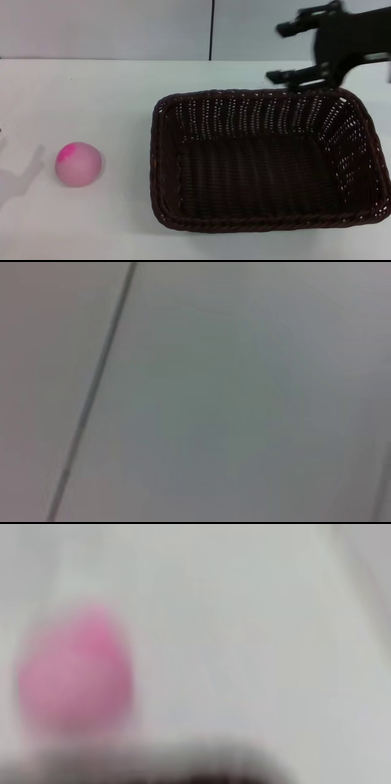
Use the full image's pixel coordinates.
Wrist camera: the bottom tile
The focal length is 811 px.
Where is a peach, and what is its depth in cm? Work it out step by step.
Location: (77, 673)
Endpoints: (16, 676), (132, 667)
Apparent span = √((132 - 16)² + (676 - 667)²) = 116 px
Real span ≈ 6.8 cm
Depth = focal length × real span / apparent span = 811 × 6.8 / 116 = 47.5 cm
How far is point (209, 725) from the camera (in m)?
0.514
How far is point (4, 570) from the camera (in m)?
0.561
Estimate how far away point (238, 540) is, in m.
0.670
